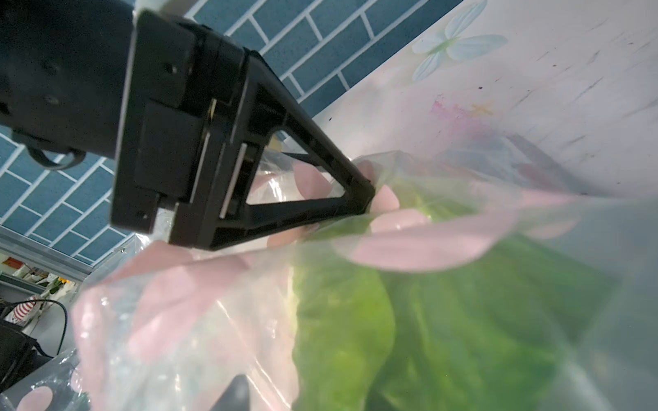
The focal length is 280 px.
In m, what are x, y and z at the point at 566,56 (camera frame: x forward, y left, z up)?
(0.219, -0.178, 0.104)

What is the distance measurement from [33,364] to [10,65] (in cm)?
36.7

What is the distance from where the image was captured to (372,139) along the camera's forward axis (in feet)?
0.98

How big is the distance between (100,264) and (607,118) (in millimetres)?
842

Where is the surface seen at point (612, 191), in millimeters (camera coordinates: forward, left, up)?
(146, -146, 6)

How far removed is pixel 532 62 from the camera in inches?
9.22

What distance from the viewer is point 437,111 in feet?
0.88

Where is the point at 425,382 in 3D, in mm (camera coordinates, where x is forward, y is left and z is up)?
(96, -35, -59)

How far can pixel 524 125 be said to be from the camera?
0.664 feet

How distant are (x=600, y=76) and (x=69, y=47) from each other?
0.925 ft

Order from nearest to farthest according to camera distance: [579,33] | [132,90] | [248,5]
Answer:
[132,90], [579,33], [248,5]

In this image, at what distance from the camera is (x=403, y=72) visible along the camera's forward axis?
339mm

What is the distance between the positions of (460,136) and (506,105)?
1.48 inches

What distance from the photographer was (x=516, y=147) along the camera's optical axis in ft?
0.64

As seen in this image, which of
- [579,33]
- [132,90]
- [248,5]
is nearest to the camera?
[132,90]

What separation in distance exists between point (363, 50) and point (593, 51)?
27.1 centimetres

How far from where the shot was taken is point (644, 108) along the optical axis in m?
0.16

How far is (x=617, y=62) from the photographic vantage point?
0.19 metres

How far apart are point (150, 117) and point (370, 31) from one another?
390 millimetres

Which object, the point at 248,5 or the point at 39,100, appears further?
the point at 248,5

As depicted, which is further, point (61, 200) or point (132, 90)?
point (61, 200)

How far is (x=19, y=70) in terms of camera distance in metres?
0.09

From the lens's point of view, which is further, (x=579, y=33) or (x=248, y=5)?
(x=248, y=5)
